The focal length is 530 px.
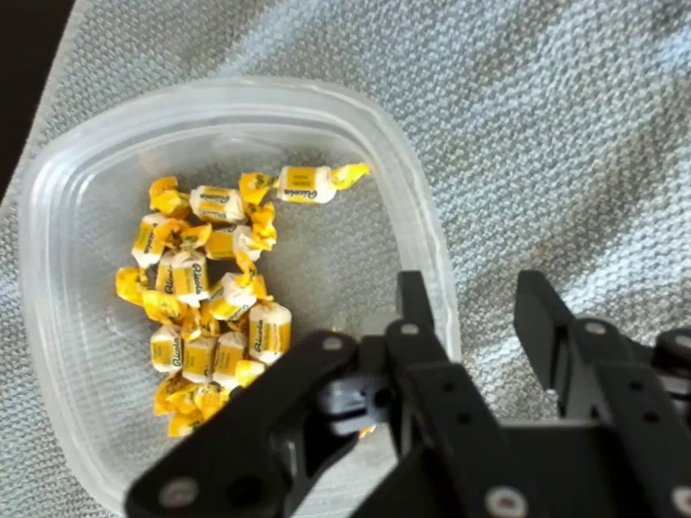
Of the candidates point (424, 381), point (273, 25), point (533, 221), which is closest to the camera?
point (424, 381)

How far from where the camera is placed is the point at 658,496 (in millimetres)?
68

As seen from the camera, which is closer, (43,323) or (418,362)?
(418,362)

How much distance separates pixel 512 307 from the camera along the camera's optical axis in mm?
211

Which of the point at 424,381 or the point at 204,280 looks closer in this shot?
the point at 424,381

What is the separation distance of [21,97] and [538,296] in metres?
0.27

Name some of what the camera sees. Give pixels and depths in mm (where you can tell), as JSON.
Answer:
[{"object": "clear lunch box", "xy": [430, 237]}, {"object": "blue towel", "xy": [599, 179], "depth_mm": 197}]

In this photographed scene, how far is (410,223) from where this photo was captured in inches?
6.74

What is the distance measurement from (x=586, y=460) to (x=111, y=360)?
0.23 meters

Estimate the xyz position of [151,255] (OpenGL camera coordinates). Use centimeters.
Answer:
(-8.7, 0.2, -24.5)

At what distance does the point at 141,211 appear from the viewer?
254 millimetres

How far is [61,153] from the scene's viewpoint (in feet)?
0.69

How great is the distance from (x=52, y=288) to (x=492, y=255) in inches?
7.11

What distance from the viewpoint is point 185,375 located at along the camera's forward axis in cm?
24.9

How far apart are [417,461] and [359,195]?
6.01 inches

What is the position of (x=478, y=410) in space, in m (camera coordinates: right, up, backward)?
(0.023, -0.026, -0.090)

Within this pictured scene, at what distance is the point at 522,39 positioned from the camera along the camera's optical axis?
7.82 inches

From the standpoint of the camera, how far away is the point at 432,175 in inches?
8.53
